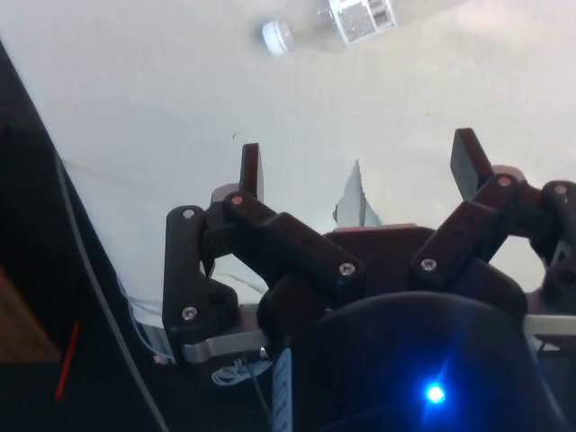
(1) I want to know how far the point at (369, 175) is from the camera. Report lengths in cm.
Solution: around 70.7 cm
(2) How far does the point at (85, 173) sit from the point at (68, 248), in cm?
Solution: around 60.1 cm
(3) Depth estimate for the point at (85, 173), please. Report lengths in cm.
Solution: around 70.6 cm
